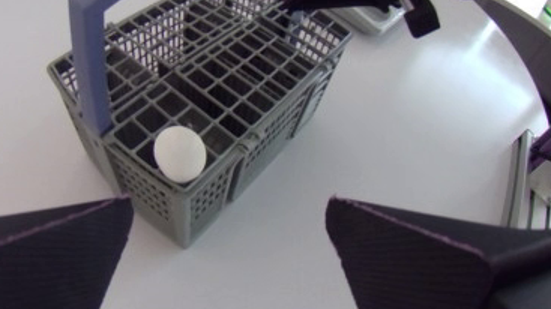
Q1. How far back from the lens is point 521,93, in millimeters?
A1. Roughly 546 millimeters

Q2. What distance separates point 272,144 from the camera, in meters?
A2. Roughly 0.298 meters

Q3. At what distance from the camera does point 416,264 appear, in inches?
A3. Roughly 2.6 inches

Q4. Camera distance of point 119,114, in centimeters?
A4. Roughly 19.1 centimeters

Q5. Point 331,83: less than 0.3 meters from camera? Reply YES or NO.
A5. NO

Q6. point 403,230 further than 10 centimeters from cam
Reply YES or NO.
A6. NO

